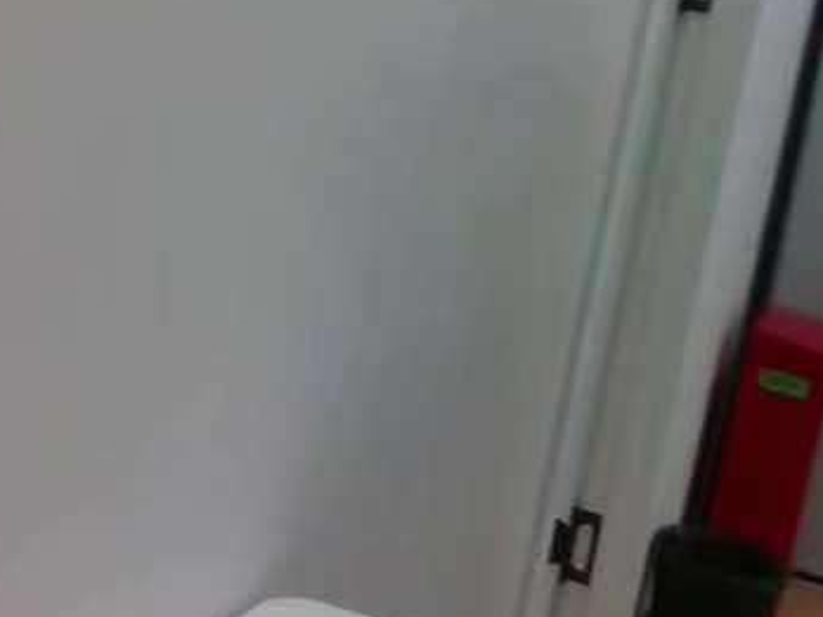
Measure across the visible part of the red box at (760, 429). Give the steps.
Actual span ≈ 16.2 cm
Edges: (729, 421), (818, 445)
Span in the image = √((818 − 729)² + (445 − 421)²) = 92 px
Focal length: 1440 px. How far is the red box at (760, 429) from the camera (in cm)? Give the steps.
Depth = focal length × actual span ÷ span in the image = 1440 × 16.2 ÷ 92 = 253.6 cm
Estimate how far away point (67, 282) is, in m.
0.500
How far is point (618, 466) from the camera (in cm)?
214.8
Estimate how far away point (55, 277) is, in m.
0.494
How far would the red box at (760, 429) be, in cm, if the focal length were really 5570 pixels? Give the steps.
Depth = focal length × actual span ÷ span in the image = 5570 × 16.2 ÷ 92 = 980.8 cm
